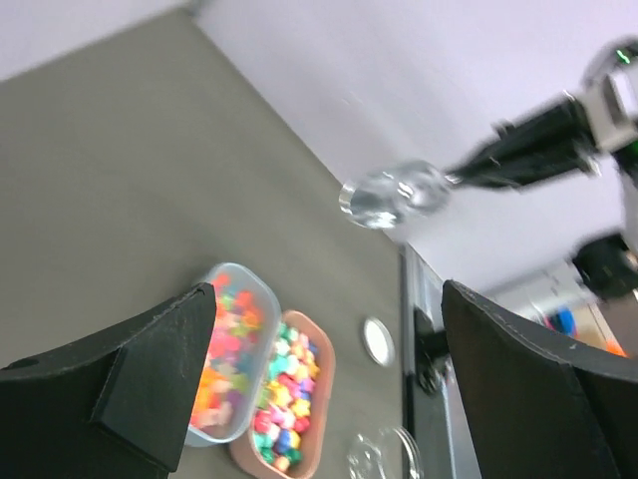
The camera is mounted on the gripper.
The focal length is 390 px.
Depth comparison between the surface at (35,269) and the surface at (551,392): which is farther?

surface at (35,269)

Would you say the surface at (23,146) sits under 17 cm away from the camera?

no

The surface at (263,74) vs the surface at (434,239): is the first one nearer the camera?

yes

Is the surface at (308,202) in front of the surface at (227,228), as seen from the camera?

no

